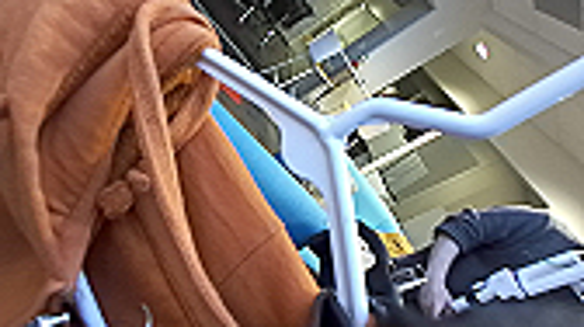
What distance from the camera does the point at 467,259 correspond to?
3.145 feet

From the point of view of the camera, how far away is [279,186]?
0.876 metres

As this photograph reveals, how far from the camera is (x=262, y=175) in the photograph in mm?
840

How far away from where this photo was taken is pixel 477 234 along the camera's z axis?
0.951 metres

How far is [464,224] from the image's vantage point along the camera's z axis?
98.3 centimetres

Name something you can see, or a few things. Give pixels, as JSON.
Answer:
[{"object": "garment", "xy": [106, 175]}]

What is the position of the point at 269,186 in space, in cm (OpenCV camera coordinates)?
(-5.1, 3.8, 85.5)

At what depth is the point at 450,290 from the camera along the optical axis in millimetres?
939

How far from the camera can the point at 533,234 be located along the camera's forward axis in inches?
35.50

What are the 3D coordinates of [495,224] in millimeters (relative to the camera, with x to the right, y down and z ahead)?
(632, 159, 945)

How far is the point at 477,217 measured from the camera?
0.977m
